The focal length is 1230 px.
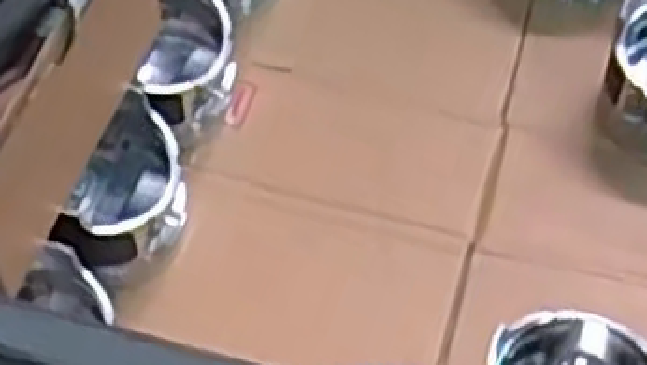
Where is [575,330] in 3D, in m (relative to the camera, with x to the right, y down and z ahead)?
(0.122, 0.072, 0.615)

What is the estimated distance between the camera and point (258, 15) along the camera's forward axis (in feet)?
2.616

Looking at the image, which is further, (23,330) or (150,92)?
(150,92)

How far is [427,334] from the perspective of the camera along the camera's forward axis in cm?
69.3

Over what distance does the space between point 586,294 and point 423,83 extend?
16.3 cm

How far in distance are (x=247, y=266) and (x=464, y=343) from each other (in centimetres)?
12.8

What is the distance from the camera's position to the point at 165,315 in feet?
2.279

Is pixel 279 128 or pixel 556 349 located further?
pixel 279 128

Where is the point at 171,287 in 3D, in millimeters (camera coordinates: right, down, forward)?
(-87, 60, 700)

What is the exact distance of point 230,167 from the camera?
0.731 m

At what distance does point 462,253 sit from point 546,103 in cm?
12.2

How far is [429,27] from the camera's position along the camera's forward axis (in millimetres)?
787

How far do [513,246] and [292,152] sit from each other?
14.0cm

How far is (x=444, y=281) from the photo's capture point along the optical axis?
695 millimetres

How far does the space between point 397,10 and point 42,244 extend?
304 mm

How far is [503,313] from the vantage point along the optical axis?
688 millimetres

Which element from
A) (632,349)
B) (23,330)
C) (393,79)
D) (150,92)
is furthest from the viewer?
(393,79)

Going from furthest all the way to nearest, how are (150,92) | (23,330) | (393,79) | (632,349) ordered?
(393,79)
(150,92)
(632,349)
(23,330)

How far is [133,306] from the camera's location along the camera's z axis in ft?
2.284

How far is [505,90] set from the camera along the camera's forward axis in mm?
755

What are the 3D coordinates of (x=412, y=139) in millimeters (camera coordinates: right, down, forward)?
(53, -26, 741)

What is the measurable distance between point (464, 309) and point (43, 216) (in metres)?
0.238

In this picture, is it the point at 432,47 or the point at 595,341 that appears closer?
the point at 595,341
